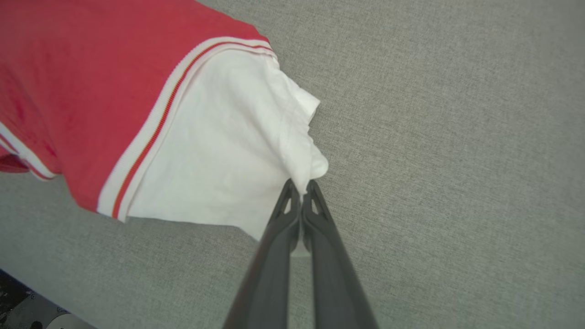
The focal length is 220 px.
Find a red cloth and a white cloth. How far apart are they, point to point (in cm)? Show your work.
Red cloth: at (92, 53), depth ≈ 14.7 cm
White cloth: at (238, 146), depth ≈ 12.3 cm
Gap in the image plane ≈ 12.5 cm
Depth gap = 14.7 − 12.3 = 2.4 cm
Total distance = √(gap in the image plane² + depth gap²) = √(12.5² + 2.4²) = 12.7 cm
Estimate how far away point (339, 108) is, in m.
0.168
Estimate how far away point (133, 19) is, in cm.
15.1
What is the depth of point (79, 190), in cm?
12.4
